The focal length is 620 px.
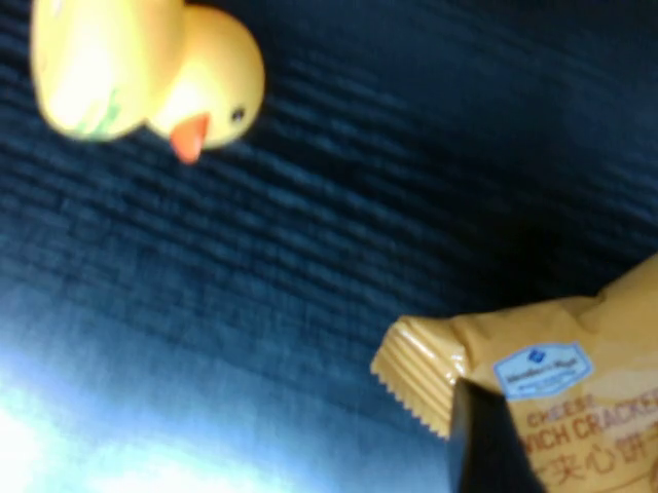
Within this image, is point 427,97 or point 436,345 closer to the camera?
point 436,345

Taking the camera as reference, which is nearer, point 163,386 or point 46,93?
point 46,93

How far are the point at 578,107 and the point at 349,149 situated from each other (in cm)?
6.1

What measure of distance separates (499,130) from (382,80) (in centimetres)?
3.4

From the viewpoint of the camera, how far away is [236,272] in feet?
0.562

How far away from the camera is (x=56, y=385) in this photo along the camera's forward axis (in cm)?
17.5

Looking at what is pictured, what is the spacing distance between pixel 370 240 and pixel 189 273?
0.165 feet

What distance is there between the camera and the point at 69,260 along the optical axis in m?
0.167

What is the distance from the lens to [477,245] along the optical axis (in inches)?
6.81

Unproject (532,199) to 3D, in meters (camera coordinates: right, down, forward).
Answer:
(0.056, -0.017, 0.171)

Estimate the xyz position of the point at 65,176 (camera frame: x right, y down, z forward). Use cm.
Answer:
(-6.8, -2.2, 16.3)

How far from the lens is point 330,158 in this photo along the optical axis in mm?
166

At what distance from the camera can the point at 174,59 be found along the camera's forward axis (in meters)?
0.132

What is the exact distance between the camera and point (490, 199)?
17.1cm

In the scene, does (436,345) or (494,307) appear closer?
(436,345)

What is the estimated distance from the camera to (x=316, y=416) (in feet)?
0.596

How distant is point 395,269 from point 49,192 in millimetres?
94

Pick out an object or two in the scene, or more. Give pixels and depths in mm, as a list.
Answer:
- orange cracker packet [535, 386]: 109 mm
